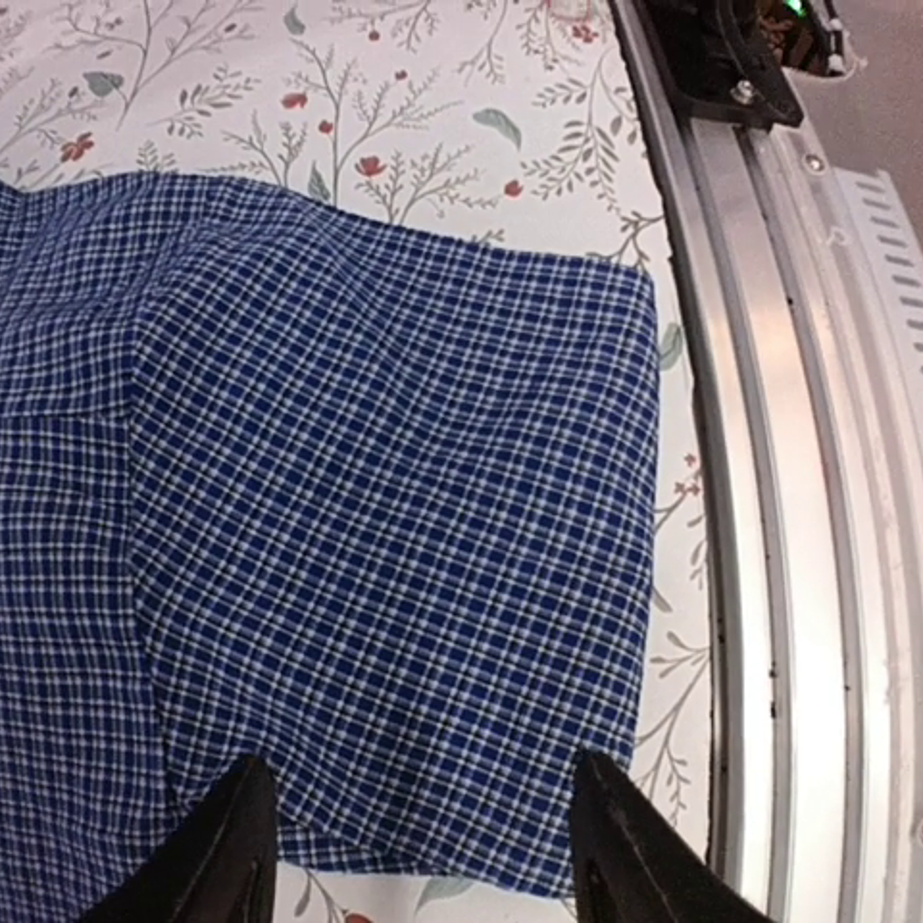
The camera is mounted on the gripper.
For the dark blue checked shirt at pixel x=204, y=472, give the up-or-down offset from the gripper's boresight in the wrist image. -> up: 0.3 centimetres
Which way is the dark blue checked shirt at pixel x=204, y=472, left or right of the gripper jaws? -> left
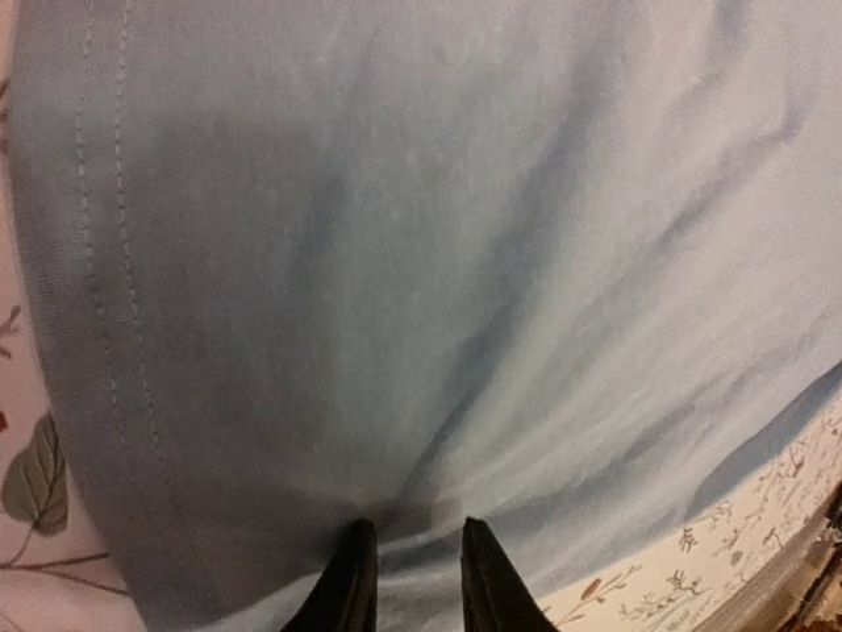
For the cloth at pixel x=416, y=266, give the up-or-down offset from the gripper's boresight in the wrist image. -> up: 5.9 centimetres
